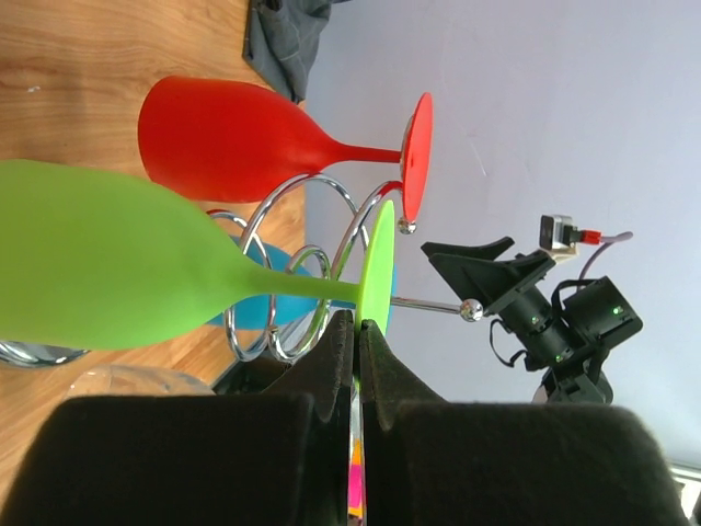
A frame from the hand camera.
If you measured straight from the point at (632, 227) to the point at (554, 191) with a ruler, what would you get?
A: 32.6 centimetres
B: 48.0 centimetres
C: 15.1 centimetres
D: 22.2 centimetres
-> C
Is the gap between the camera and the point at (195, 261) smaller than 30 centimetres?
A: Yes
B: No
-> A
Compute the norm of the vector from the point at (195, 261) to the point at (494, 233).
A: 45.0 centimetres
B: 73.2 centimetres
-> B
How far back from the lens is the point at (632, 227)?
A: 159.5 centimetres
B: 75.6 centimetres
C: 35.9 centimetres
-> B
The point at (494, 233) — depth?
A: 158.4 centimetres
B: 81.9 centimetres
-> B
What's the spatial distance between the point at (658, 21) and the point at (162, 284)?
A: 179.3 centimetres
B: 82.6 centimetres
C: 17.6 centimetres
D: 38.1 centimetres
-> B
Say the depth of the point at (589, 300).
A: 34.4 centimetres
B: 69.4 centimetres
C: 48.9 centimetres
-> C
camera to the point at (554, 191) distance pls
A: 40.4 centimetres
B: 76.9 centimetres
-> B
